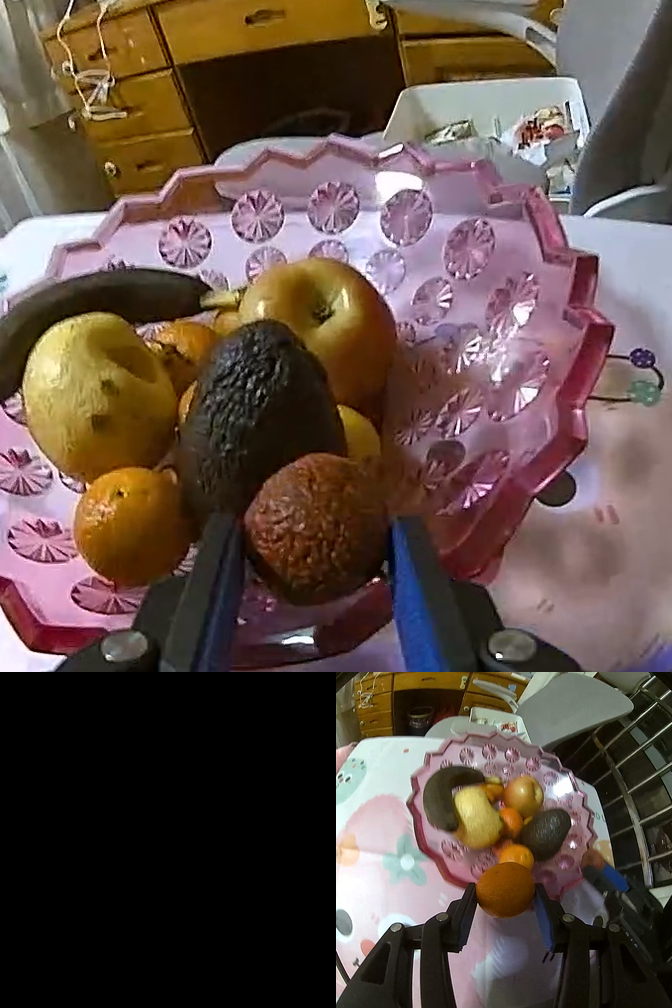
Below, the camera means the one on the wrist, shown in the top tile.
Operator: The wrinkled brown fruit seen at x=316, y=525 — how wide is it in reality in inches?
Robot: 1.2
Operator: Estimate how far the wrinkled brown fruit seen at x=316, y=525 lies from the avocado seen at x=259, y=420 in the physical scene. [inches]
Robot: 2.3
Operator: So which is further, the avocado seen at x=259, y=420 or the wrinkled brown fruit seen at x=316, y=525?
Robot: avocado
